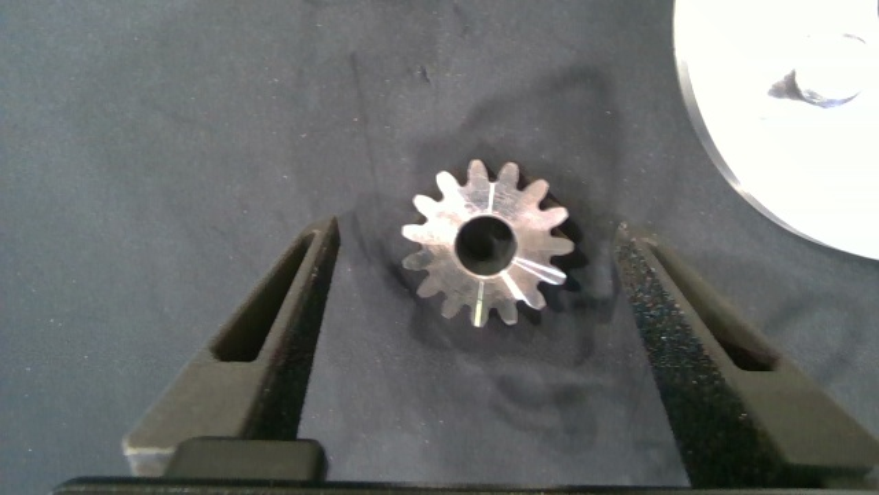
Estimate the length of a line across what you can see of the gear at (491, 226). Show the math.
Physical size ≈ 3.9 cm
Opposite edges: (469, 305), (510, 162)
Size in the image = √((510 - 469)² + (305 - 162)²) = 149 px
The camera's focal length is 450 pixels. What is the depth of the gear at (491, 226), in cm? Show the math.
Distance = focal length · physical size / size in the image = 450 · 3.9 / 149 = 11.8 cm
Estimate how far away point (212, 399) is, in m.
0.069
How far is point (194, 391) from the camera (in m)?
0.070
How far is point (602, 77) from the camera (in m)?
0.124
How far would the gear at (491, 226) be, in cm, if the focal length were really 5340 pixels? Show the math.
Distance = focal length · physical size / size in the image = 5340 · 3.9 / 149 = 139.8 cm
